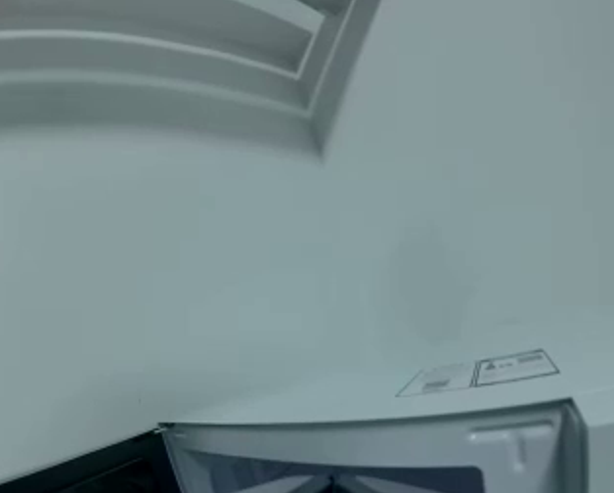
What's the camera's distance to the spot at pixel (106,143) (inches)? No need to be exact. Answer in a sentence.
From the viewpoint of this photo, the spot at pixel (106,143) is 22 inches away.

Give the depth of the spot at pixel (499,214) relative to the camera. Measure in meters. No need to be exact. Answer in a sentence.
The spot at pixel (499,214) sits 0.46 meters from the camera.

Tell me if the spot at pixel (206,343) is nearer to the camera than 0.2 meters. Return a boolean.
False

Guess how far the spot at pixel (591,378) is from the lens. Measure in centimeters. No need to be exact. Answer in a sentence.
From where the picture was taken, the spot at pixel (591,378) is about 8 centimeters away.

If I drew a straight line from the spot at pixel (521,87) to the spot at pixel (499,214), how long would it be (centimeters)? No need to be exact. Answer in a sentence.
As the crow flies, the spot at pixel (521,87) to the spot at pixel (499,214) is 23 centimeters.

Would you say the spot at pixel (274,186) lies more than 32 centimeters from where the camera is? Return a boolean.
True

